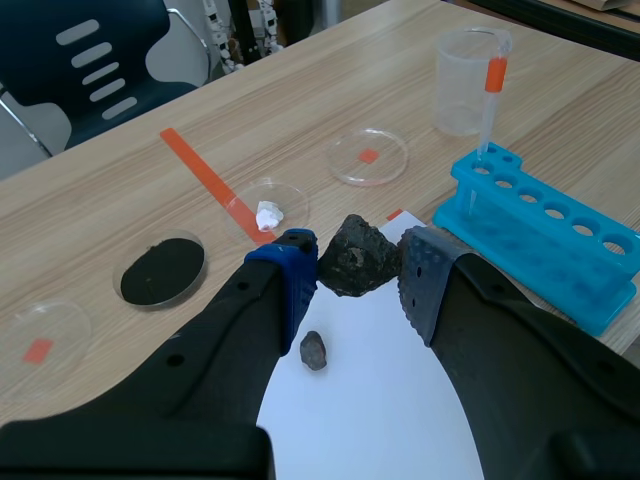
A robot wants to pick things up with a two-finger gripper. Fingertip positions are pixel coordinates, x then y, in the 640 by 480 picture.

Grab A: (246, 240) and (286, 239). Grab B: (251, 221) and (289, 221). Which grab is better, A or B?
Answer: B

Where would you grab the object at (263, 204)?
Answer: [[248, 219], [294, 217]]

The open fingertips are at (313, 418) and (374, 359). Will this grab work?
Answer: No

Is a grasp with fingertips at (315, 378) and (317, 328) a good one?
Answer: Yes

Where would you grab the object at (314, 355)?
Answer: [[287, 360], [337, 346]]

